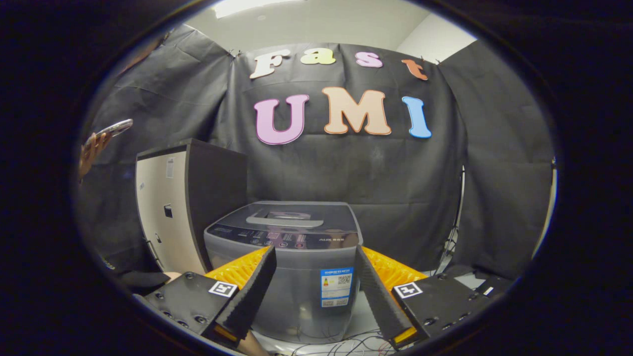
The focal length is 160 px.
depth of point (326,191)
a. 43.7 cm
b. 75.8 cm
b

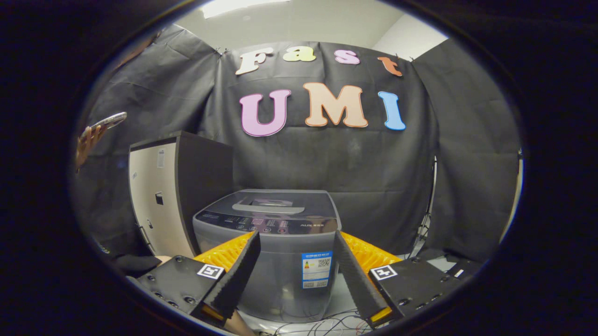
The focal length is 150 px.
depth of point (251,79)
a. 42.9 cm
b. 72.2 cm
b

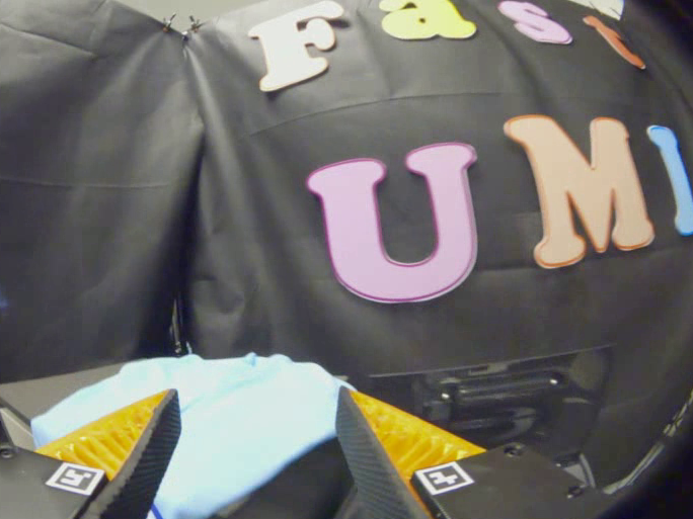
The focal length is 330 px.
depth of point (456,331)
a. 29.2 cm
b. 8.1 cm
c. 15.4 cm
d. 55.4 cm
d

